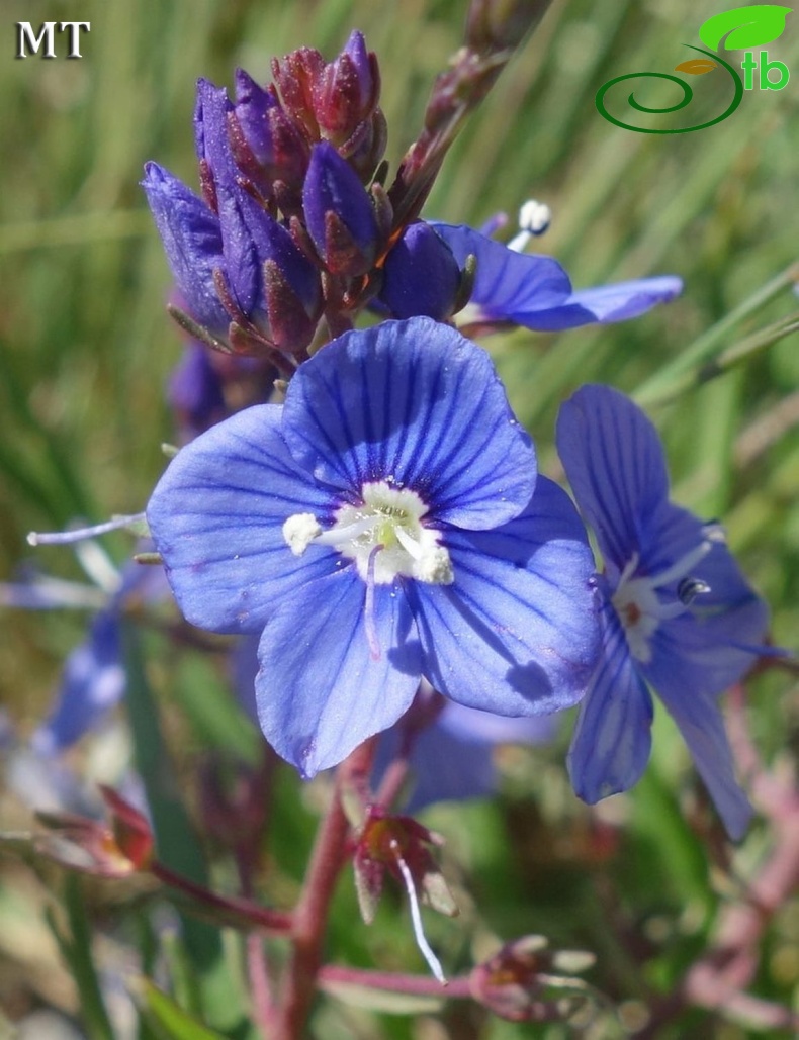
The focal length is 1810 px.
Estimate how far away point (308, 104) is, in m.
0.050
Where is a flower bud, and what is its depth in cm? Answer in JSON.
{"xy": [187, 246], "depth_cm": 4.8}
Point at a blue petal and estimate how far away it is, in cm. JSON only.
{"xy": [412, 422], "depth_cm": 4.8}
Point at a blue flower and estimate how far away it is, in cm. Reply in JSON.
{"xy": [380, 543], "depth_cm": 5.0}
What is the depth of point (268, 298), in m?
0.048
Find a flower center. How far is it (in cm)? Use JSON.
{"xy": [378, 537], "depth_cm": 5.0}
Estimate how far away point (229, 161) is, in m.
0.048
